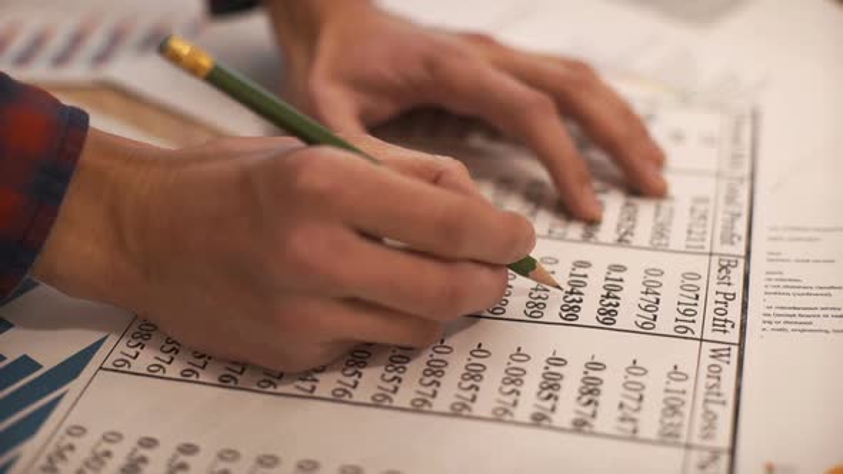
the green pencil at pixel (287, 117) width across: 0.7 centimetres
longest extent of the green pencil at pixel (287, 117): 16.0 centimetres
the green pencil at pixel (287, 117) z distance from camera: 44.7 centimetres
